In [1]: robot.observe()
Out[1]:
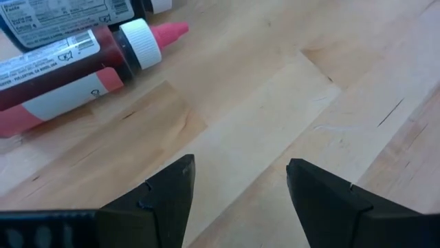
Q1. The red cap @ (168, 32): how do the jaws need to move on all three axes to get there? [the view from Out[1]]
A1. Left by 0.043 m, then up by 0.063 m, then forward by 0.052 m.

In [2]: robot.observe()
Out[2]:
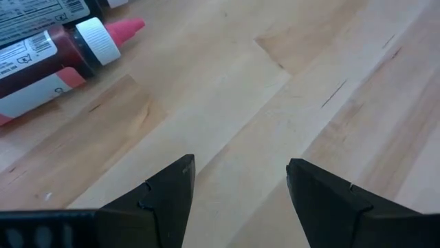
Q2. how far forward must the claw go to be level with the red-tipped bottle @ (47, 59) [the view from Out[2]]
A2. 0.032 m.

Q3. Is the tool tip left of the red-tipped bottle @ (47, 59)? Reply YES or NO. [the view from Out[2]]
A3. NO.

